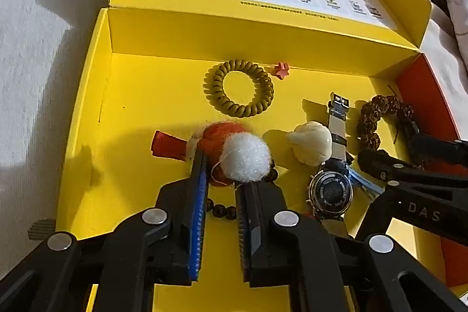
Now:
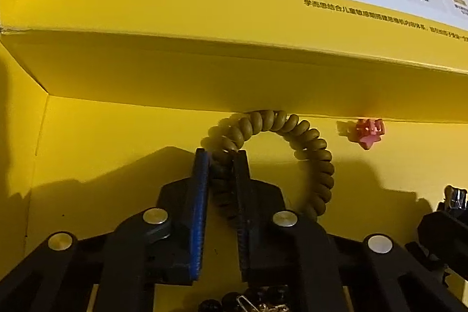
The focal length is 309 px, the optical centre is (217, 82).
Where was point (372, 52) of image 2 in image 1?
[270, 20]
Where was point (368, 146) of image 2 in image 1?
[281, 78]
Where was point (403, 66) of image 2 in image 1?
[287, 27]
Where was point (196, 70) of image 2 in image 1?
[195, 30]
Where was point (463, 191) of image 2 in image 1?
[341, 94]
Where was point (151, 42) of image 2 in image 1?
[179, 15]
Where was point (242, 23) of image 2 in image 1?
[215, 9]
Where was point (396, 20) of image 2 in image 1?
[285, 9]
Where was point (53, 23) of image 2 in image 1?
[138, 5]
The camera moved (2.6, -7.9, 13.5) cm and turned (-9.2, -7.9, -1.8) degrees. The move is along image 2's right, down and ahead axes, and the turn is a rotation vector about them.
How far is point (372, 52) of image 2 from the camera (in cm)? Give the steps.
In image 1: (270, 20)
Lens distortion: too large to triangulate
Depth ≈ 10.0 cm
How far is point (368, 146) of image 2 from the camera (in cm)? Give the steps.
In image 1: (281, 78)
Lens distortion: too large to triangulate
Depth ≈ 13.7 cm
